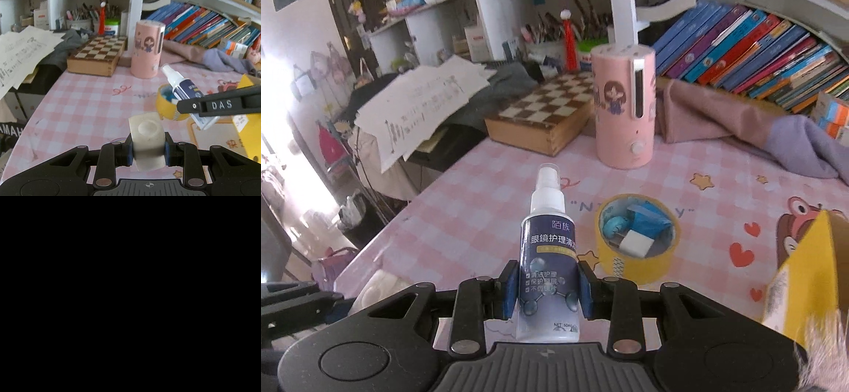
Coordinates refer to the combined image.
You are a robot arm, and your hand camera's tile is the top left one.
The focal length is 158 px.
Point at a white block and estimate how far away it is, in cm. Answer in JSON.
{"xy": [147, 138], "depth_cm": 12.0}
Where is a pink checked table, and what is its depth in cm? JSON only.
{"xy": [82, 104], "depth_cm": 35.0}
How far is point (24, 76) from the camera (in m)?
0.351
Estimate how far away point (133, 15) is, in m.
0.544
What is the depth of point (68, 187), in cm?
5.2
